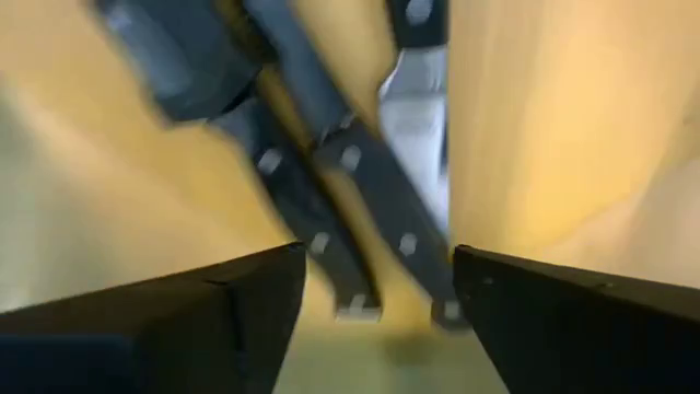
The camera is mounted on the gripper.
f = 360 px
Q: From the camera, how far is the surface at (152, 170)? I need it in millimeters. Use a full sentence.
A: Looking through the camera, the surface at (152, 170) is about 132 mm away.
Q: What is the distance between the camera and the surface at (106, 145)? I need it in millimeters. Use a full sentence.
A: The surface at (106, 145) is at a depth of 123 mm.
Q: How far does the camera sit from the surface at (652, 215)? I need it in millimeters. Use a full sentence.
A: From the look of it, the surface at (652, 215) is 141 mm from the camera.
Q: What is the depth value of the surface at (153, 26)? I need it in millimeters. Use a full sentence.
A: The range from the camera to the surface at (153, 26) is 96 mm.
